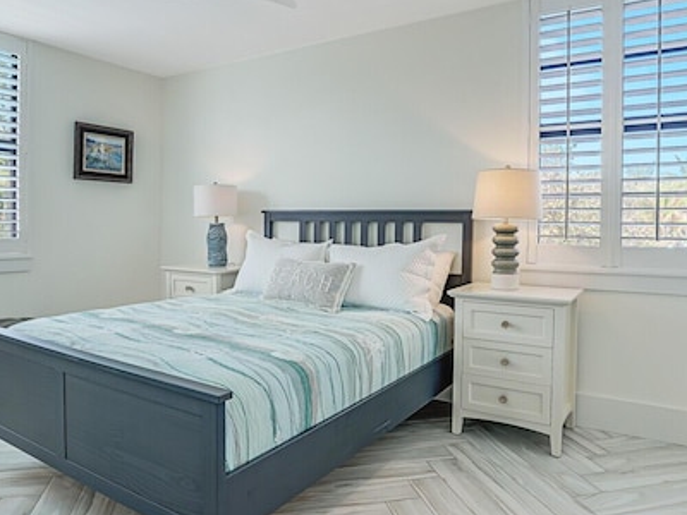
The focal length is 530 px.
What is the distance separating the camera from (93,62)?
4620 mm

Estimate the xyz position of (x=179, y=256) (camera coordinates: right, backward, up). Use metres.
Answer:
(-1.63, -5.24, 0.02)

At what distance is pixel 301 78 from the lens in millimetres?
4330

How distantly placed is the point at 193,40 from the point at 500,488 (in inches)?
149

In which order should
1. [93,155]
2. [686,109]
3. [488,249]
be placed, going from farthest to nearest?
[93,155], [488,249], [686,109]

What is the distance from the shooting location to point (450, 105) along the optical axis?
364cm

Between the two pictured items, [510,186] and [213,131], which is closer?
[510,186]

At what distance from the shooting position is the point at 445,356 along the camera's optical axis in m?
3.24

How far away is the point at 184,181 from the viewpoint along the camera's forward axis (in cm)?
516

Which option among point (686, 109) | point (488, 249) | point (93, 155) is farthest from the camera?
point (93, 155)

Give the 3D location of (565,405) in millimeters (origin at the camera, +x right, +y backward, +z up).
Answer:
(1229, -3012, -817)

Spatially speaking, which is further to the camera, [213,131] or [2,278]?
[213,131]

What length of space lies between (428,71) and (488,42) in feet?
1.45

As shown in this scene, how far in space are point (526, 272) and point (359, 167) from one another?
145 cm

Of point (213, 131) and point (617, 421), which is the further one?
point (213, 131)

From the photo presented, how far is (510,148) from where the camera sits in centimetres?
344

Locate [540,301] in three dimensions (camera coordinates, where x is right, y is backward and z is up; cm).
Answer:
(104, -285, -23)

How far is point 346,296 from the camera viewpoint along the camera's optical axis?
3314 mm

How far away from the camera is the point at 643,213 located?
3086 millimetres

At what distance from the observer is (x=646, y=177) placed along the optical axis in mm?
3057

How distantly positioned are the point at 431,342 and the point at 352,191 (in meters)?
1.51

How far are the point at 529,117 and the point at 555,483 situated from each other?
6.94 ft

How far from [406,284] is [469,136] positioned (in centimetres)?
116
